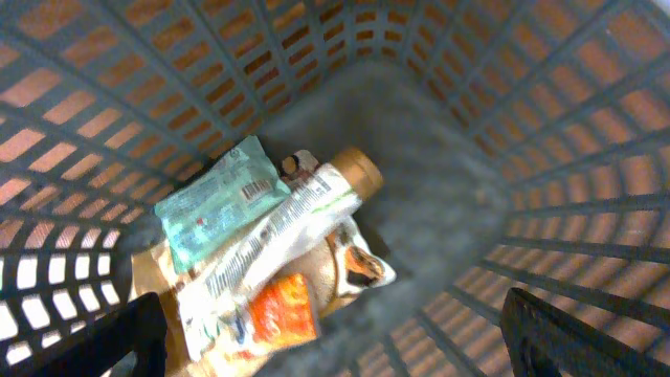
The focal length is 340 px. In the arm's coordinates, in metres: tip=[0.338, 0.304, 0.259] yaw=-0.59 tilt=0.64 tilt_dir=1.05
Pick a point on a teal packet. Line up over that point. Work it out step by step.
Teal packet: pixel (241, 189)
Where the gripper would land: (347, 269)
Gap right in the picture ≈ -0.094 m
Gap up in the picture ≈ 0.071 m
Picture right, in the arm's axes = (cos(yaw), sin(yaw)) = (cos(-0.59), sin(-0.59)) = (0.831, -0.556)
Picture up, in the arm's axes = (-sin(yaw), cos(yaw)) = (0.556, 0.831)
Move = gap right * picture right + gap up * picture up = -0.094 * (0.831, -0.556) + 0.071 * (0.556, 0.831) = (-0.039, 0.111) m
Goal = tip + move = (0.338, 0.304) + (-0.039, 0.111) = (0.299, 0.415) m
Distance to move = sqrt((-0.039)^2 + 0.111^2) = 0.118 m
Lined up before moving (within 0.02 m)? 0.118 >= 0.02, so no
